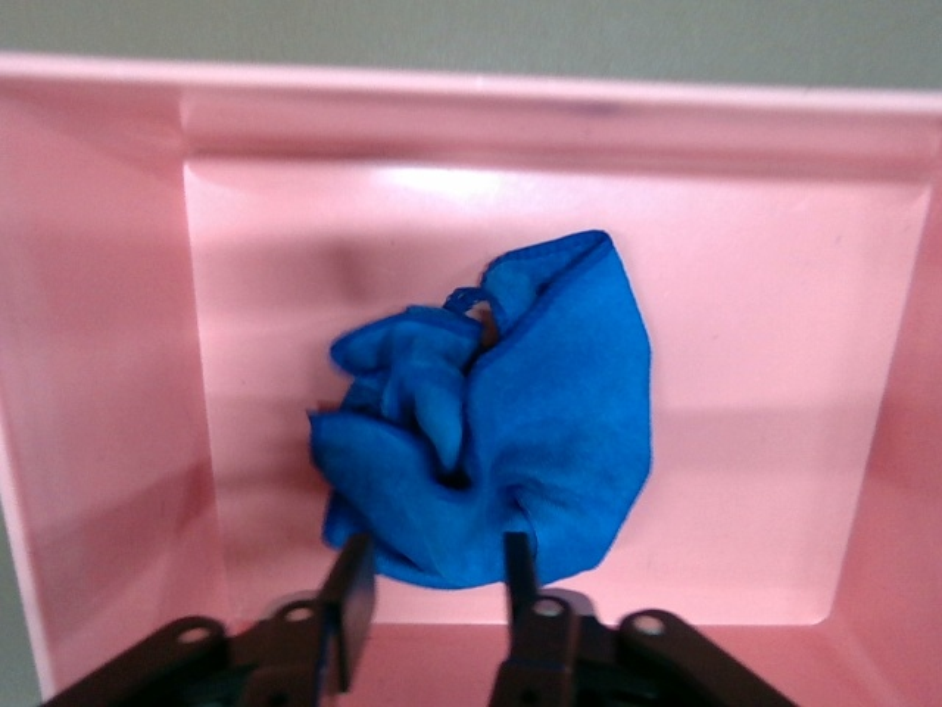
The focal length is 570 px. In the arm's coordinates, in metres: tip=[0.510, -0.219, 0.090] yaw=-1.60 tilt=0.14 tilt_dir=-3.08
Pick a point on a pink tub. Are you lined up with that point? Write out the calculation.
Pink tub: at (208, 220)
Going straight down, the gripper lands at: (442, 479)
Gap right in the picture ≈ -0.093 m
Gap up in the picture ≈ 0.096 m
Picture right, in the arm's axes = (cos(yaw), sin(yaw)) = (cos(-1.60), sin(-1.60)) = (-0.029, -1.000)
Picture up, in the arm's axes = (-sin(yaw), cos(yaw)) = (1.000, -0.029)
Move = gap right × picture right + gap up × picture up = -0.093 × (-0.029, -1.000) + 0.096 × (1.000, -0.029) = (0.099, 0.090) m
New position = tip + move = (0.510, -0.219) + (0.099, 0.090) = (0.609, -0.129) m
Distance to move = √(0.099² + 0.090²) = 0.134 m
Lined up (within 0.02 m)? 0.134 ≥ 0.02, so no
